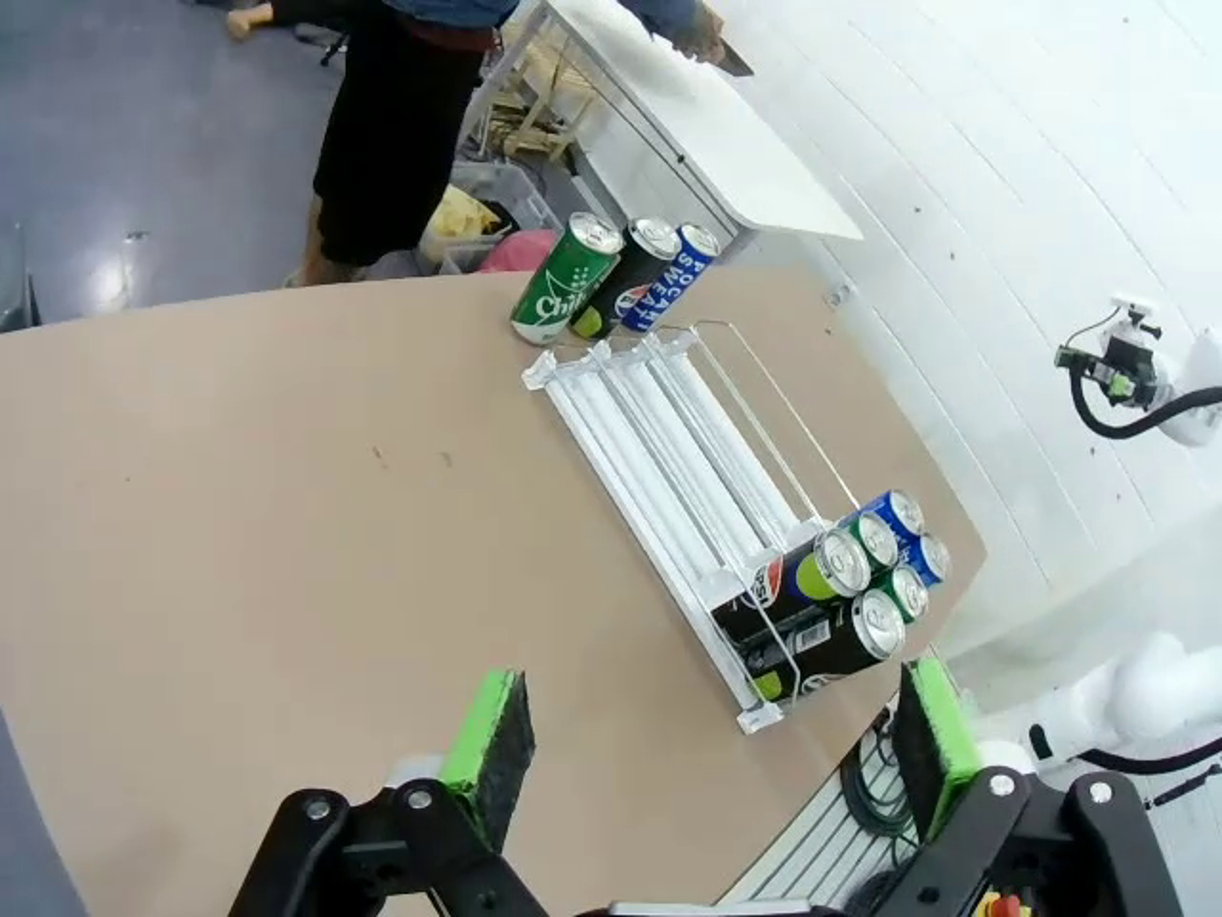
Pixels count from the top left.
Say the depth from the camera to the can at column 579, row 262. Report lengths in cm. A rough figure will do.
57 cm
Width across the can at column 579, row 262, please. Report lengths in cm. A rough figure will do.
5 cm
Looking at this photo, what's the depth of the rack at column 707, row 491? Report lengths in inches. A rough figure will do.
26 in
